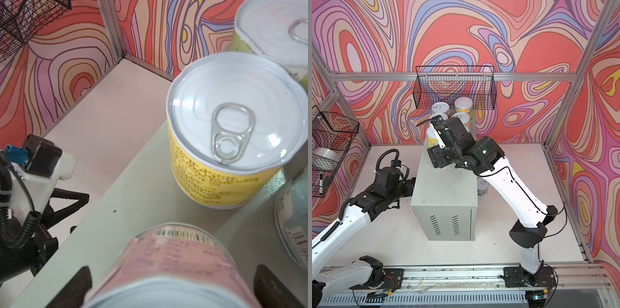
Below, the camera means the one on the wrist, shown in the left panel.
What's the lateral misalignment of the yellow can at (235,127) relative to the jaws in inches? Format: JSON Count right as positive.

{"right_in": 1.4}

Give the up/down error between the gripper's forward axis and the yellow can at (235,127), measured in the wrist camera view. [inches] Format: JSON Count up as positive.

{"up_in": 2.0}

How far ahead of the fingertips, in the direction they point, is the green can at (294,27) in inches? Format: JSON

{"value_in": 3.8}

